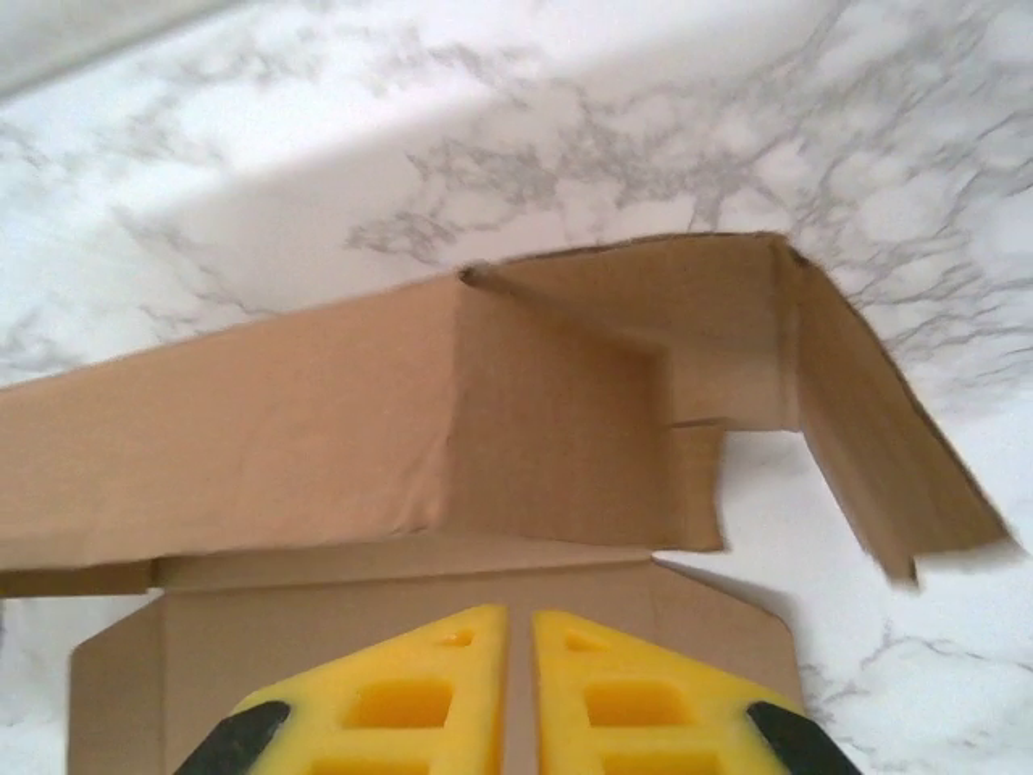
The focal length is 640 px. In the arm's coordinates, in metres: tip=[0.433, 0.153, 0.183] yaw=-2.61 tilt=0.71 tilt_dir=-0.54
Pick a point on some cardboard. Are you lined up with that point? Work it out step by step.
Cardboard: at (389, 435)
Spot straight below the gripper: (689, 558)
Offset right in the image ≈ -0.027 m
Offset up in the image ≈ 0.032 m
Image right, in the arm's axes = (cos(yaw), sin(yaw)) = (cos(-2.61), sin(-2.61)) = (-0.862, -0.507)
Image up, in the arm's axes = (-sin(yaw), cos(yaw)) = (0.507, -0.862)
Move = offset right × image right + offset up × image up = -0.027 × (-0.862, -0.507) + 0.032 × (0.507, -0.862) = (0.039, -0.014) m
New position = tip + move = (0.433, 0.153) + (0.039, -0.014) = (0.472, 0.139) m
Distance to move = √(0.039² + (-0.014)²) = 0.041 m
Lined up (within 0.02 m)? 0.041 ≥ 0.02, so no
